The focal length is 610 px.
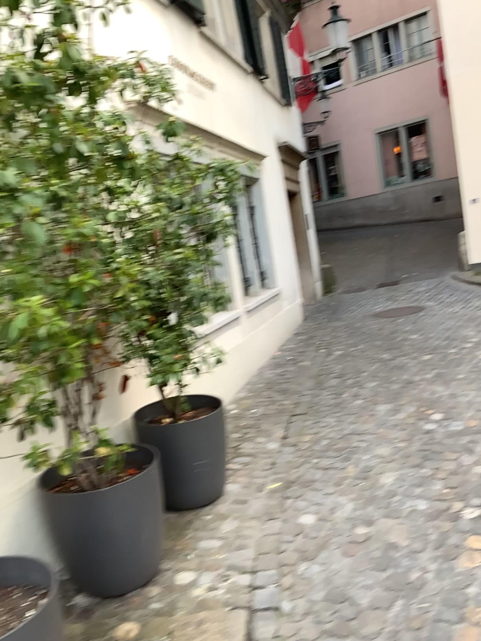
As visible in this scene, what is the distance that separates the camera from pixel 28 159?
71.9 inches

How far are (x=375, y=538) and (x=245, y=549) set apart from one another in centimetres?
62

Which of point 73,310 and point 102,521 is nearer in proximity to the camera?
point 73,310

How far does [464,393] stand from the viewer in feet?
14.9

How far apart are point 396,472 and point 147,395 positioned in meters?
1.61

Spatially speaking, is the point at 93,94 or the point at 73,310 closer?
the point at 93,94

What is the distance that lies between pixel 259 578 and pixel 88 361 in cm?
122

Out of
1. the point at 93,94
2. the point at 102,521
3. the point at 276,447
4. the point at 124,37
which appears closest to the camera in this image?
the point at 93,94

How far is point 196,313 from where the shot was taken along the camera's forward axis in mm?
3040

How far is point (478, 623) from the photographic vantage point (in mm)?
2145

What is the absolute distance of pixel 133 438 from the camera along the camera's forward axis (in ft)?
10.5

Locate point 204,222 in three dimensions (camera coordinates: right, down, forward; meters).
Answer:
(-0.16, -0.45, 2.79)

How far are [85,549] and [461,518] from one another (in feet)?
5.63

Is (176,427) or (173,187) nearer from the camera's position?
(173,187)

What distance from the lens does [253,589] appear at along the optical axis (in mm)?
2581

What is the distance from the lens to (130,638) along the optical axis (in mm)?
2388

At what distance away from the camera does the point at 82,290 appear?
2.11 m

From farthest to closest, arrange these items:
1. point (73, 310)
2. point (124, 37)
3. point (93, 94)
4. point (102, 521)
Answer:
1. point (124, 37)
2. point (102, 521)
3. point (73, 310)
4. point (93, 94)

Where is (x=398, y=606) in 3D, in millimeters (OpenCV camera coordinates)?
(605, 1096, 2307)

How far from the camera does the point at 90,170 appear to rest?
81.5 inches

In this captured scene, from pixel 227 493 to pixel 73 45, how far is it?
254 centimetres

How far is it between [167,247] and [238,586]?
4.98 feet

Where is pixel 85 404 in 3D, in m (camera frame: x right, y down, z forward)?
(-0.70, 0.38, 2.75)
